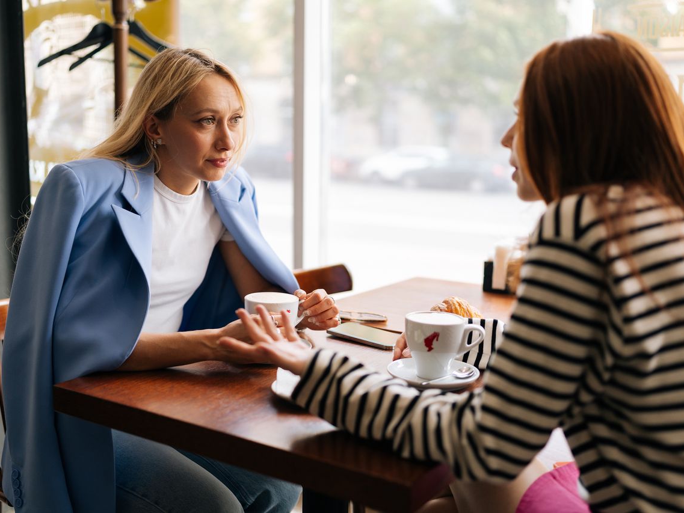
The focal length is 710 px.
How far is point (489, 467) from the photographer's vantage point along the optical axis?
0.79 metres

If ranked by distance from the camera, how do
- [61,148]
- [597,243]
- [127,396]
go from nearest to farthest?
[597,243] < [127,396] < [61,148]

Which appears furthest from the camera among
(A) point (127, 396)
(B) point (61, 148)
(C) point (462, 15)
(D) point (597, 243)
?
(C) point (462, 15)

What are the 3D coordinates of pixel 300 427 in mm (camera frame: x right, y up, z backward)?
(-56, -229, -949)

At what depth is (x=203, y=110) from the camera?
1.49 m

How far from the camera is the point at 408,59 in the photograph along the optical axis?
3587mm

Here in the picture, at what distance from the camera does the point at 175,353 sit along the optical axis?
122 centimetres

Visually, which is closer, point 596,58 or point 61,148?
point 596,58

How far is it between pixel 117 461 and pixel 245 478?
0.28 metres

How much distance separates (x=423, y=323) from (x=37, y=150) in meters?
1.84

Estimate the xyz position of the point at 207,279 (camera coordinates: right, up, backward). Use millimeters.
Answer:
(-308, -54, -1626)

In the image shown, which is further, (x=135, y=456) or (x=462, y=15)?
(x=462, y=15)

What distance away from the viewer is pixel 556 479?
3.67 feet

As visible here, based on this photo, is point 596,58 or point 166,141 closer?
point 596,58

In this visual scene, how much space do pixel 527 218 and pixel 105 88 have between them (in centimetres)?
170

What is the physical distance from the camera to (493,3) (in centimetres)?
312

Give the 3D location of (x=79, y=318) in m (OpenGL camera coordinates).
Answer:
(-0.45, -0.11, -1.22)

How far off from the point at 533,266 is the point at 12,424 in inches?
39.3

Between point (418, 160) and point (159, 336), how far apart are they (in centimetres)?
276

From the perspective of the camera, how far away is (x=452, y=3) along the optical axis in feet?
10.5

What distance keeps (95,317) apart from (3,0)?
1464mm

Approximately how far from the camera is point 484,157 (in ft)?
11.6

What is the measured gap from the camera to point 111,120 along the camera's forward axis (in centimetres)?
259
